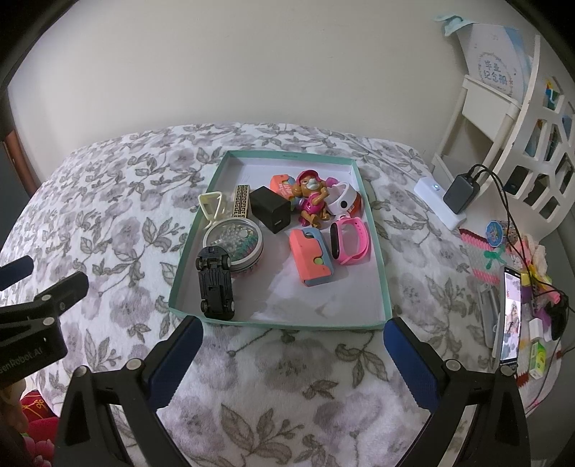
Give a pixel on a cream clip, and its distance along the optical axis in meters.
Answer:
(212, 205), 0.256 meters

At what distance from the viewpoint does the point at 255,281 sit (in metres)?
0.25

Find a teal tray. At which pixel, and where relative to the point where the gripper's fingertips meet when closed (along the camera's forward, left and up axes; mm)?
(277,322), offset (94, 16, -36)

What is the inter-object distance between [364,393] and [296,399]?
0.07 metres

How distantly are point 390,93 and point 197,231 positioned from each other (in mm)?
533

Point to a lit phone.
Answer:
(510, 316)

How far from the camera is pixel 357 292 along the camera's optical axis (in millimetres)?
248

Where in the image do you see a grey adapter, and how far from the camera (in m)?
(458, 194), 0.288 m

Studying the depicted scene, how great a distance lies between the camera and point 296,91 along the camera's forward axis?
1.415ft

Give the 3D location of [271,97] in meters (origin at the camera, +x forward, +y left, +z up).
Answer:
(0.445, 0.049, 0.384)

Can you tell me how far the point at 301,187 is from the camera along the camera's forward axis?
28.6 cm

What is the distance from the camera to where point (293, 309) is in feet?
0.76

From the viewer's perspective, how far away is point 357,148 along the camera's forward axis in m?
0.44

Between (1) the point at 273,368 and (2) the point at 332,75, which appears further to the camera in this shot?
(2) the point at 332,75

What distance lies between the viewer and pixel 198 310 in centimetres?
22.3

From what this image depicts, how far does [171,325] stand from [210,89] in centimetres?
55.3

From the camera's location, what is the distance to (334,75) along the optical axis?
1.274ft

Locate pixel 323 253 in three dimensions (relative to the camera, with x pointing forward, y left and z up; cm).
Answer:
(25.2, -3.7, 0.0)

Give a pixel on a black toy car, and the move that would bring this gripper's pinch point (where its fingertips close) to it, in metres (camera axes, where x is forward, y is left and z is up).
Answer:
(215, 286), offset (0.073, 0.074, 0.005)

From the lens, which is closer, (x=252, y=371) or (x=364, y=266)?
(x=252, y=371)

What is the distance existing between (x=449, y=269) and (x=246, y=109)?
0.57m

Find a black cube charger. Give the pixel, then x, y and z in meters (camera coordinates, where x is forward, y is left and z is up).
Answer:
(270, 214), at (0.260, 0.025, 0.046)

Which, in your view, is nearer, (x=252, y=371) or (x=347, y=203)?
(x=252, y=371)
